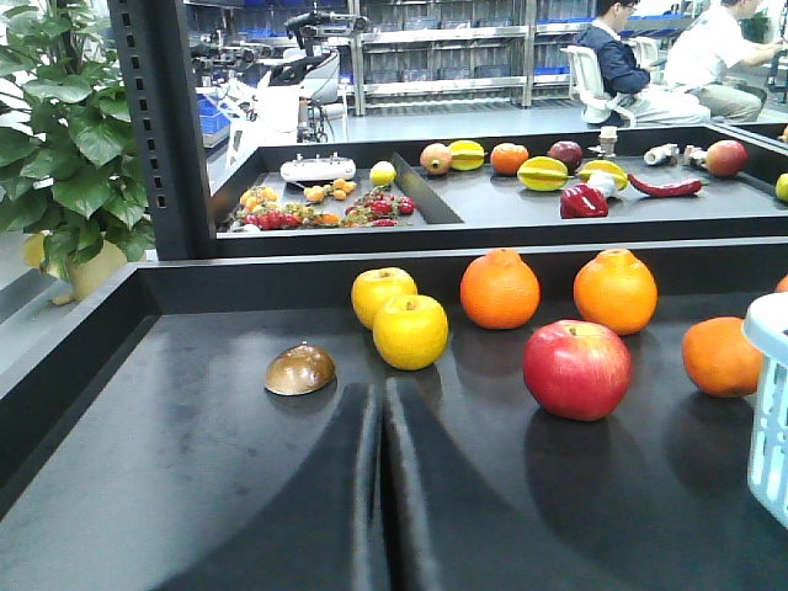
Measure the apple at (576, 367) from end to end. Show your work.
True size ≈ 9.1 cm
Edges: (576, 320), (576, 419)
Apparent size = 419 - 320 = 99 px
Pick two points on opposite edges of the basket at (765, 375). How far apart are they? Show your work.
True size ≈ 15.2 cm
Edges: (765, 296), (765, 506)
Apparent size = 506 - 296 = 210 px
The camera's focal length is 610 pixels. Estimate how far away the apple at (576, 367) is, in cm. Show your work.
Distance from the camera = focal length * true size / apparent size = 610 * 9.1 / 99 = 56.1 cm
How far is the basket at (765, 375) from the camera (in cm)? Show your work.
Distance from the camera = focal length * true size / apparent size = 610 * 15.2 / 210 = 44.2 cm
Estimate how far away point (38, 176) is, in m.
2.009
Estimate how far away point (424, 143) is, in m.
1.560
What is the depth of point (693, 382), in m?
0.603
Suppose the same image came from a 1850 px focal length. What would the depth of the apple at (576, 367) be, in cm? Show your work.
Distance from the camera = focal length * true size / apparent size = 1850 * 9.1 / 99 = 170.1 cm
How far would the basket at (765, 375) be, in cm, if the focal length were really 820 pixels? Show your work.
Distance from the camera = focal length * true size / apparent size = 820 * 15.2 / 210 = 59.4 cm
